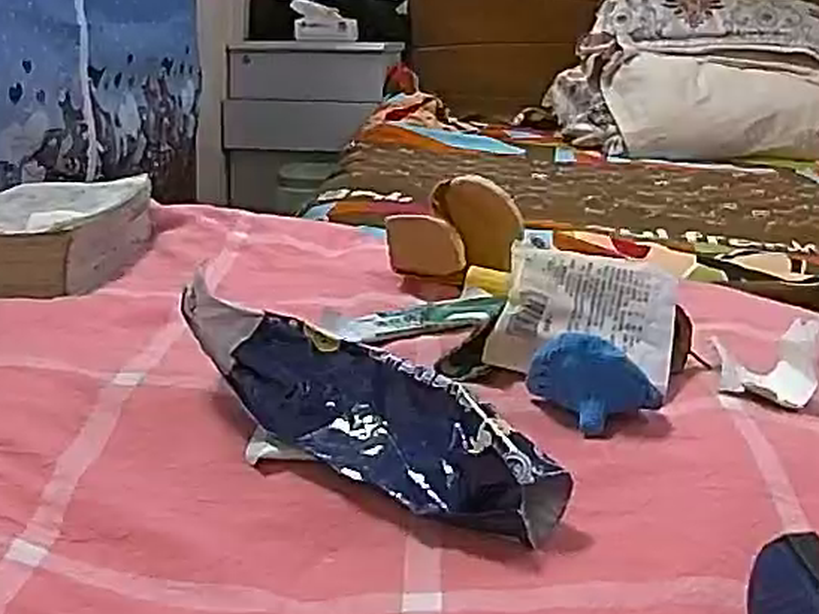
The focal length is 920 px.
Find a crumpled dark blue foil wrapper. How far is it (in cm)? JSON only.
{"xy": [386, 422], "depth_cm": 26.4}
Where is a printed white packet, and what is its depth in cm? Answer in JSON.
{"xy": [588, 302], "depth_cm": 33.1}
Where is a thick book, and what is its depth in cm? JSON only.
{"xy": [35, 242], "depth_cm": 41.8}
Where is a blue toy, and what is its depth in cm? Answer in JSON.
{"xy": [595, 384], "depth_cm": 28.7}
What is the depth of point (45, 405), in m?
0.302
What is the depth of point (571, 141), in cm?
219.9
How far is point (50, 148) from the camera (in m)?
1.254
